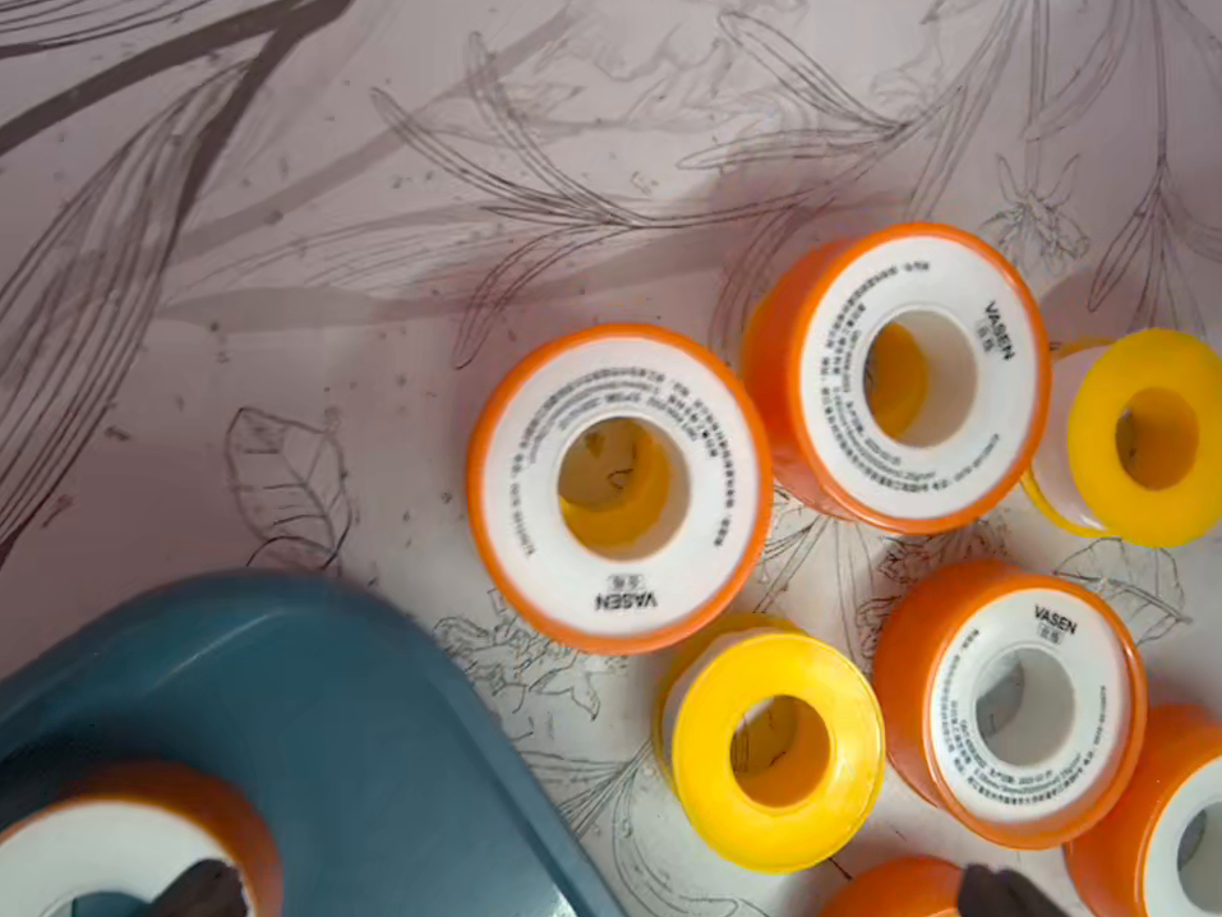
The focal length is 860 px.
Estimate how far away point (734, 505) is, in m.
0.20
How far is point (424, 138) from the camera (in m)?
0.23
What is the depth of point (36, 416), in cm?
21.4
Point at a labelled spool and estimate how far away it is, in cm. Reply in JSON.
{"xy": [621, 456], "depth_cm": 22.1}
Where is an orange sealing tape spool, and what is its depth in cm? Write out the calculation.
Pixel: (1004, 663)
Edges: (874, 668), (1141, 743)
Apparent size = √((1141 − 874)² + (743 − 668)²) = 277 px
True size ≈ 7.8 cm
Depth = focal length × true size / apparent size = 860 × 7.8 / 277 = 24.2 cm
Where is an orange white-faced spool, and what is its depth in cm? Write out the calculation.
Pixel: (936, 328)
Edges: (862, 237), (942, 529)
Apparent size = √((942 − 862)² + (529 − 237)²) = 303 px
True size ≈ 6.9 cm
Depth = focal length × true size / apparent size = 860 × 6.9 / 303 = 19.6 cm
